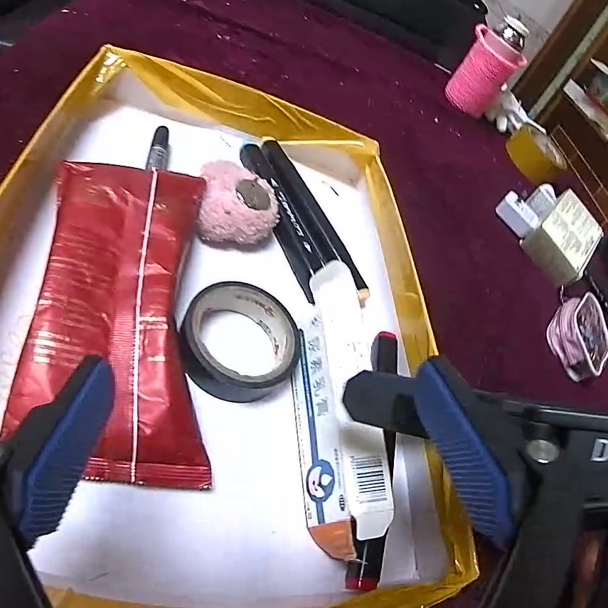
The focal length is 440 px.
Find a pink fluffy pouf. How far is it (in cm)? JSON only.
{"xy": [237, 210], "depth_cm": 24.7}
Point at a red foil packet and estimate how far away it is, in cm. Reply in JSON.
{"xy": [119, 310], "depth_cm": 17.7}
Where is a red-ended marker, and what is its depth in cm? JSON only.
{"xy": [368, 566], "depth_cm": 14.8}
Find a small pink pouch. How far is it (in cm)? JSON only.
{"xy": [585, 335], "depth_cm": 32.5}
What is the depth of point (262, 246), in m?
0.269
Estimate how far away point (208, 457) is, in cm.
16.3
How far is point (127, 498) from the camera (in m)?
0.146
